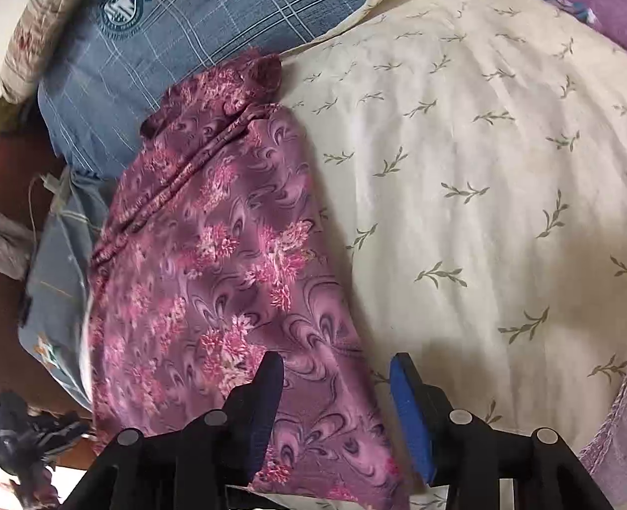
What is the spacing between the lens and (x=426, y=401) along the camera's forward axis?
0.272 feet

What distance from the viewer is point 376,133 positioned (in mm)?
223

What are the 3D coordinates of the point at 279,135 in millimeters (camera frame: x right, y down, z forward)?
(-34, -115, 278)

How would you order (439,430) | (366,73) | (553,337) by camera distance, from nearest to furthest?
1. (439,430)
2. (553,337)
3. (366,73)

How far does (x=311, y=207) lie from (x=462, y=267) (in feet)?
0.373

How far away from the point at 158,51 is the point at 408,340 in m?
0.589

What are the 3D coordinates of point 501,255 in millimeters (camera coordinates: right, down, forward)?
(98, -1, 139)

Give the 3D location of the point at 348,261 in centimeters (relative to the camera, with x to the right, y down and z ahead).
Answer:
(2.2, 0.4, 19.3)

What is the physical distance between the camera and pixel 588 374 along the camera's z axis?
9.0 cm

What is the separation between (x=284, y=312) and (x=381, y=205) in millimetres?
94

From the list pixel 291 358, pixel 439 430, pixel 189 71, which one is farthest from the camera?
pixel 189 71

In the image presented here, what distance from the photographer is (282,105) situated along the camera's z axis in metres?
0.302

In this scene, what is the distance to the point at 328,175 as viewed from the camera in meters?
0.234

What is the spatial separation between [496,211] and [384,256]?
0.236 feet

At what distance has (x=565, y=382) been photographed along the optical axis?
96 millimetres

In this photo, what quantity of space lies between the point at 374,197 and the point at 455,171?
5.7 centimetres

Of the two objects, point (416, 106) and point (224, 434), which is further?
point (416, 106)

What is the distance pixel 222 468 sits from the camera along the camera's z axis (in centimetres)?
6.2

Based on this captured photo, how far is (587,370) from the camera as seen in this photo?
9.1 cm

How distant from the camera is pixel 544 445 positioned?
5.2 cm

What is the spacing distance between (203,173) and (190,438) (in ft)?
1.085

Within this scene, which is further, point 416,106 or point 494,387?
point 416,106
